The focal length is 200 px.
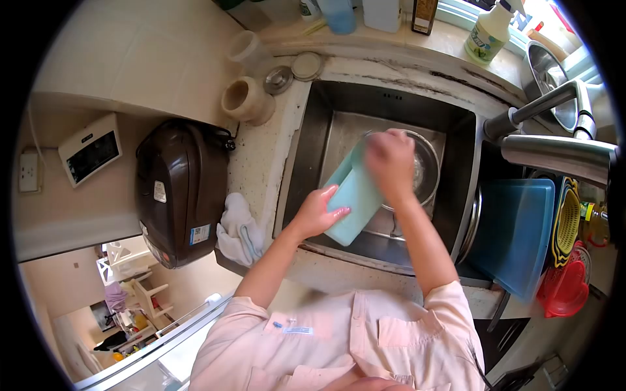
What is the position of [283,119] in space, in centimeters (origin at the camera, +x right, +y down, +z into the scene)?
(-8.0, -19.2, 45.1)

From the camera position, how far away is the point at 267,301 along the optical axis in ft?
1.168

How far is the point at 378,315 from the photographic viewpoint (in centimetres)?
28.8

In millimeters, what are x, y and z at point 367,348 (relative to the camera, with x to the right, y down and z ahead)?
(70, 207, 215)

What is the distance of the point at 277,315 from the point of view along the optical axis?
0.285 m

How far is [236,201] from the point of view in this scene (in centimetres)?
45.2

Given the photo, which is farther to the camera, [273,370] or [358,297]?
[358,297]

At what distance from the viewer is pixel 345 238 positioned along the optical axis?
39.0 cm

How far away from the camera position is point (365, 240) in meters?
0.635

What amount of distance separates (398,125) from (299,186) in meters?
0.387

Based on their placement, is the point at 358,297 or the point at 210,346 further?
the point at 358,297

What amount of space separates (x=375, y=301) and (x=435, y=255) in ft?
0.476

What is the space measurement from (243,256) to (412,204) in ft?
1.279

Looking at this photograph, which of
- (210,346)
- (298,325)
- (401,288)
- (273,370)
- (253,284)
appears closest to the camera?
(273,370)

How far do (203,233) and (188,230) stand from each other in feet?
0.178

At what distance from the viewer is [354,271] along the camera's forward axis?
1.422 feet

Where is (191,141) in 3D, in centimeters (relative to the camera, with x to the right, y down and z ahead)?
(-26.2, -12.2, 34.4)

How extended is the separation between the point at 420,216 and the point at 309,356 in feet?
0.906

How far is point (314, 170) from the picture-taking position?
60.9 centimetres

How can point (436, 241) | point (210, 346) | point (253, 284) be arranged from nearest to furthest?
point (210, 346), point (436, 241), point (253, 284)

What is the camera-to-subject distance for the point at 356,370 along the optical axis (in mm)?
180

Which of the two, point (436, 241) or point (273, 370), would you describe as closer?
point (273, 370)

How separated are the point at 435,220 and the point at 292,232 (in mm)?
469
